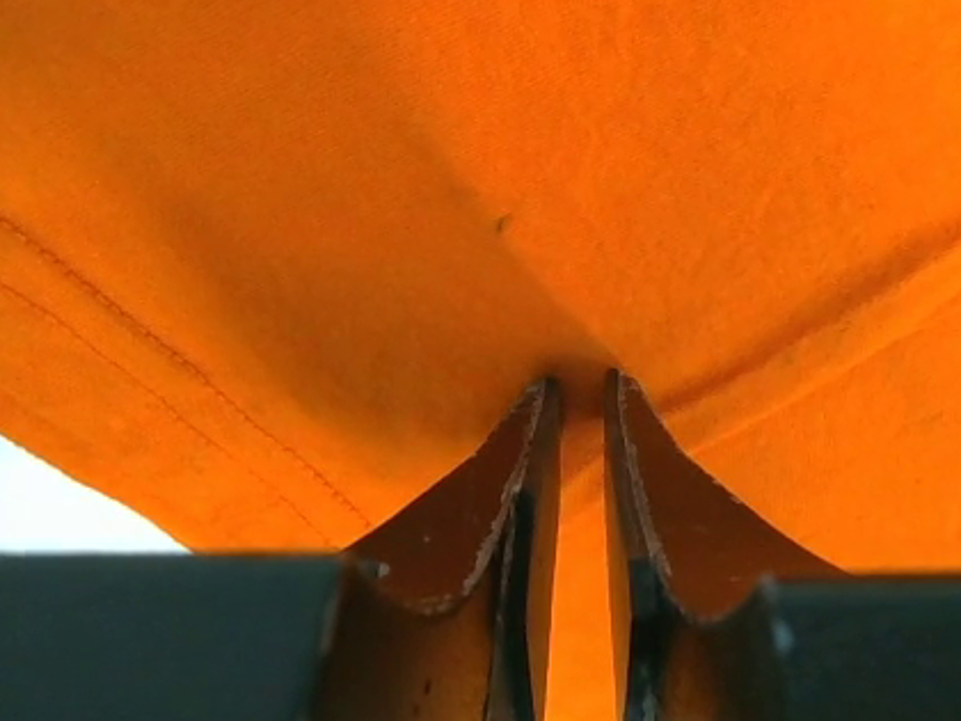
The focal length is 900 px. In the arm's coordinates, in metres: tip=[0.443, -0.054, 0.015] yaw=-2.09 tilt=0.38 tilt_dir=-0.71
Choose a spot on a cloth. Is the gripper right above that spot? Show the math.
Cloth: at (316, 92)
Spot straight below the gripper: (576, 390)
Offset right in the picture ≈ -0.035 m
Offset up in the picture ≈ 0.053 m
Picture right, in the arm's axes = (cos(yaw), sin(yaw)) = (cos(-2.09), sin(-2.09)) = (-0.496, -0.868)
Picture up, in the arm's axes = (-sin(yaw), cos(yaw)) = (0.868, -0.496)
Move = offset right × picture right + offset up × picture up = -0.035 × (-0.496, -0.868) + 0.053 × (0.868, -0.496) = (0.063, 0.004) m
Goal = tip + move = (0.443, -0.054) + (0.063, 0.004) = (0.506, -0.050) m
Distance to move = √(0.063² + 0.004²) = 0.063 m
Lined up (within 0.02 m)? 0.063 ≥ 0.02, so no
